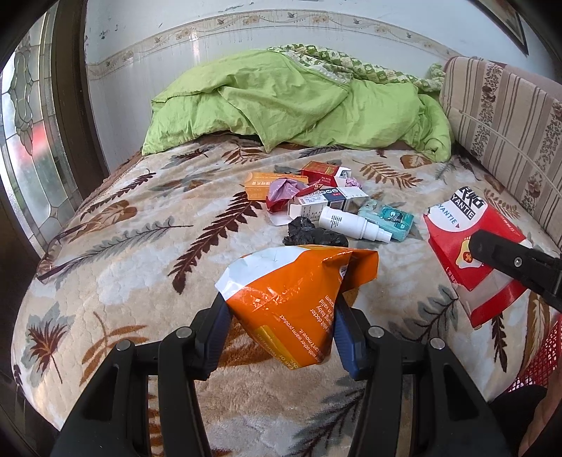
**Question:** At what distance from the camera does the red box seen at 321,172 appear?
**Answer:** Roughly 39.1 cm.

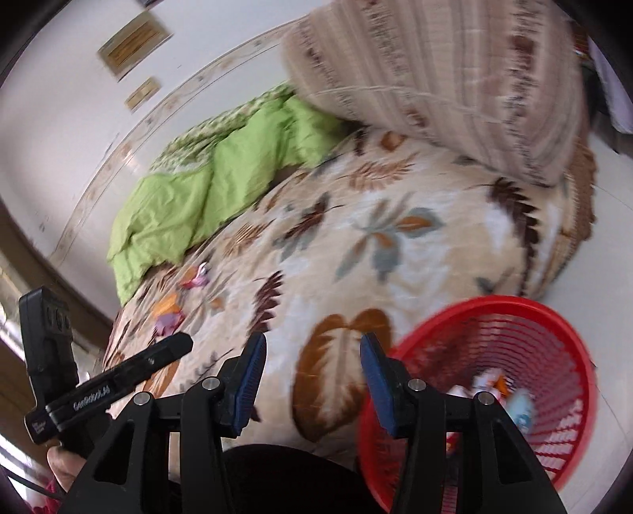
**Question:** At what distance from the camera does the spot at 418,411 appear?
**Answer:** Roughly 6.2 cm.

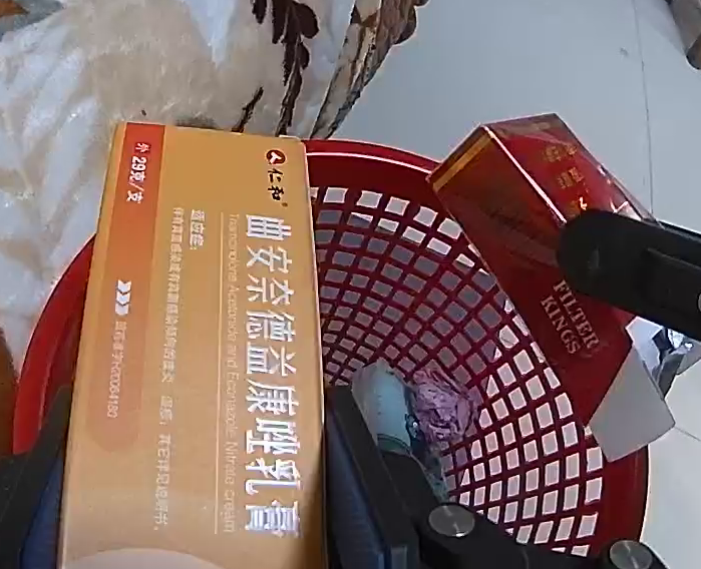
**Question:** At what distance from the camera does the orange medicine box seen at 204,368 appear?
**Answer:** Roughly 10.6 cm.

